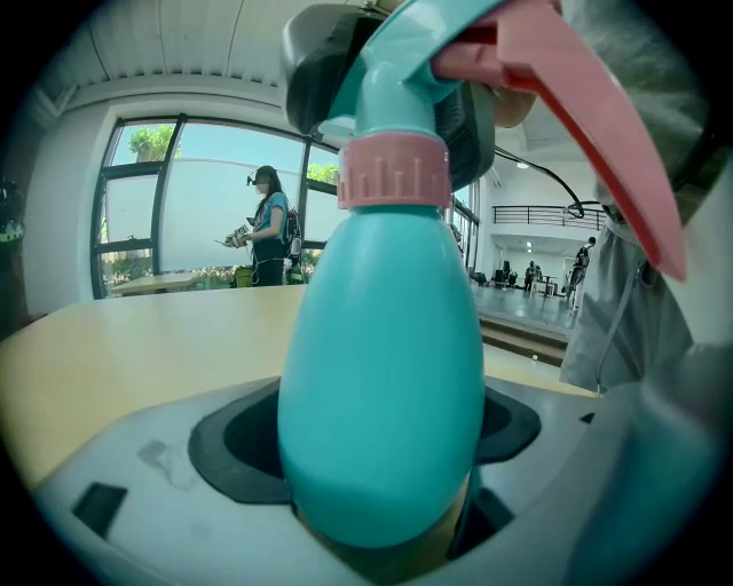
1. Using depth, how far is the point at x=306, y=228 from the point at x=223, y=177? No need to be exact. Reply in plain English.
I get 4 ft.
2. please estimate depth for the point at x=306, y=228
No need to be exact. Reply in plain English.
It's roughly 7 ft from the lens.
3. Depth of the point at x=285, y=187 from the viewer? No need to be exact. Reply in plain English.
It's 6 ft away.
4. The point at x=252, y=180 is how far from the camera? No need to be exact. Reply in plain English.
Somewhere near 5 ft.
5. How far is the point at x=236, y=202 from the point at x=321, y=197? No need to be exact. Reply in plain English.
Roughly 4 ft in a straight line.
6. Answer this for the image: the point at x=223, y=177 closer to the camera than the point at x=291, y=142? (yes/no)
Yes.
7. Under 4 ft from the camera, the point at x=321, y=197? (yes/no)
No.
